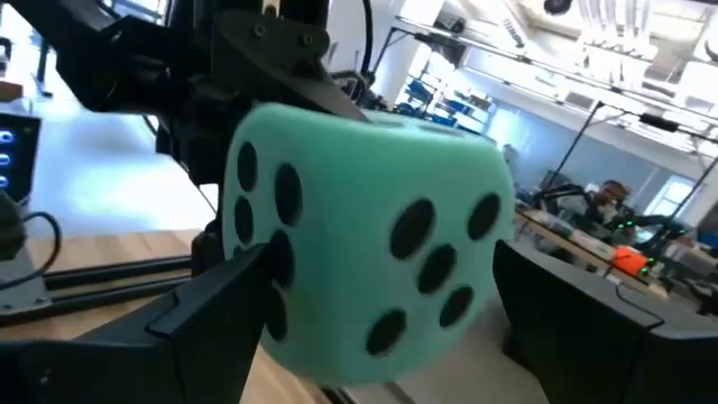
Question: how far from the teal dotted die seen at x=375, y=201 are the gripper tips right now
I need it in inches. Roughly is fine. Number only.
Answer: 1

